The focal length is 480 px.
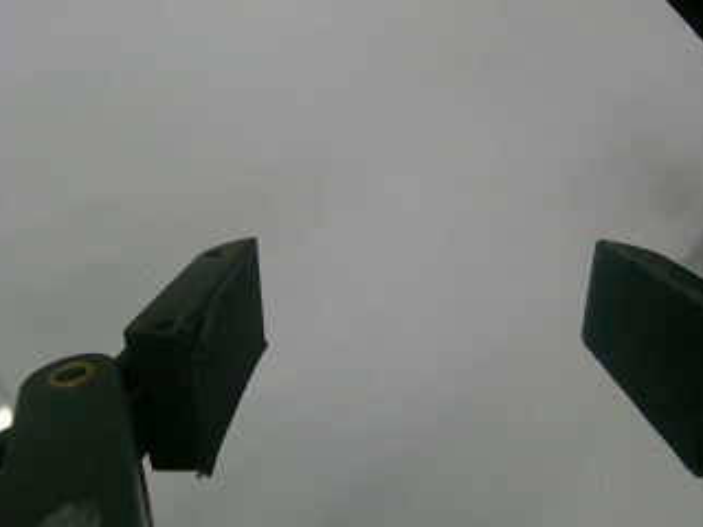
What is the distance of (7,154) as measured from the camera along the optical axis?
20.2cm

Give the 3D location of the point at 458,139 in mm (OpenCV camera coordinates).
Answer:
(65, -75, 284)

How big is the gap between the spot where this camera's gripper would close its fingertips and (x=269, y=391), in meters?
0.111

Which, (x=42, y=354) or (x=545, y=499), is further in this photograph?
(x=545, y=499)

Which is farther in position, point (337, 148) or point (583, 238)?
point (583, 238)

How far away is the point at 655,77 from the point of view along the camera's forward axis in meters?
0.376

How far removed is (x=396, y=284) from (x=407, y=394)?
53 millimetres

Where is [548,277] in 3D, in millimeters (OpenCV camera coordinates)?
(113, 8, 267)

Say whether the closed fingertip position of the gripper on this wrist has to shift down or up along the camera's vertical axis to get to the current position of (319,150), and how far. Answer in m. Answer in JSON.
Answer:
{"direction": "up", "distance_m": 0.066}

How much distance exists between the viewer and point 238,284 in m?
0.090

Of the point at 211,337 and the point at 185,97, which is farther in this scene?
the point at 185,97

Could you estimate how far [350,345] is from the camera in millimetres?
217

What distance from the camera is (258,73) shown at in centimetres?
25.6

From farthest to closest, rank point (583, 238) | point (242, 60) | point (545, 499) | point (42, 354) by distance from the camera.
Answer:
point (583, 238) → point (242, 60) → point (545, 499) → point (42, 354)

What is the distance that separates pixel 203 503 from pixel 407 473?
8.3cm

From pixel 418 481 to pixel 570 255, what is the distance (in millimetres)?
161

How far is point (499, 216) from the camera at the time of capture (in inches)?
10.74

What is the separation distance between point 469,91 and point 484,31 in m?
0.060

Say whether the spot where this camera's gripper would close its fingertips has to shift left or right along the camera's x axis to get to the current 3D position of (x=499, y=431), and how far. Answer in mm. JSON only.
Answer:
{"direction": "right", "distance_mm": 55}

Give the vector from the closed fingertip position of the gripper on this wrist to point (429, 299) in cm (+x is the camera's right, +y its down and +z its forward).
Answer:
(2.3, 1.2, 12.6)

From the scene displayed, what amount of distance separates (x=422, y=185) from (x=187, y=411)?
0.212 m

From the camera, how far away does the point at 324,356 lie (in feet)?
0.692

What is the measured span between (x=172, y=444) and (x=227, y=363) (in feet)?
0.051

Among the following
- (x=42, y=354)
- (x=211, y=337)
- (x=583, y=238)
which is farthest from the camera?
(x=583, y=238)

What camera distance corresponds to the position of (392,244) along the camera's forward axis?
24.3cm

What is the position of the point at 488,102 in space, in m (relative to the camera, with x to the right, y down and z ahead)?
(0.089, -0.105, 0.304)

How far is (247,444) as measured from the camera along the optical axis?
7.46 inches
